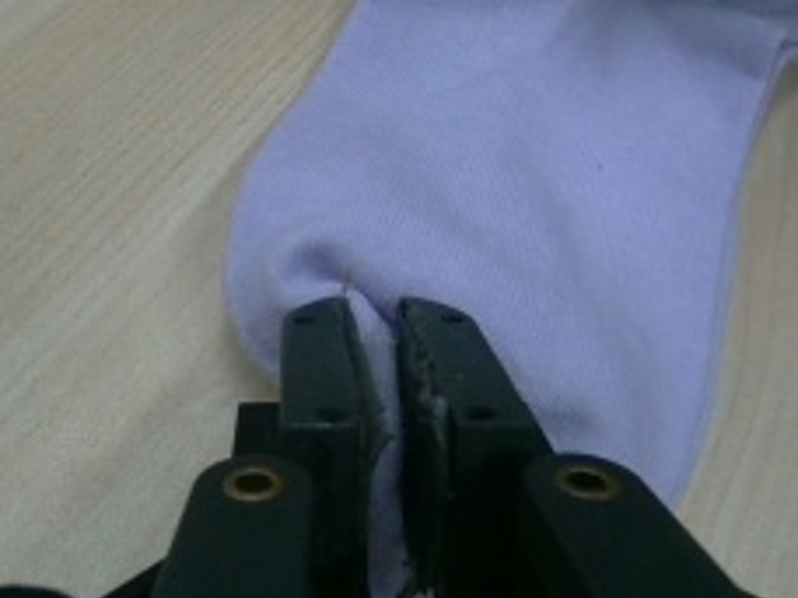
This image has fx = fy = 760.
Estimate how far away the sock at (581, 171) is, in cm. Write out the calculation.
Actual size ≈ 8.2 cm
Endpoints: (308, 85), (735, 220)
Size in pixels = sqrt((735 - 308)^2 + (220 - 85)^2) = 448 px
Distance = focal length * actual size / size in pixels = 760 * 8.2 / 448 = 13.9 cm
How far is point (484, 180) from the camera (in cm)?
12.6
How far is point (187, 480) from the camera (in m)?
0.111
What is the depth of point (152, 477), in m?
0.110
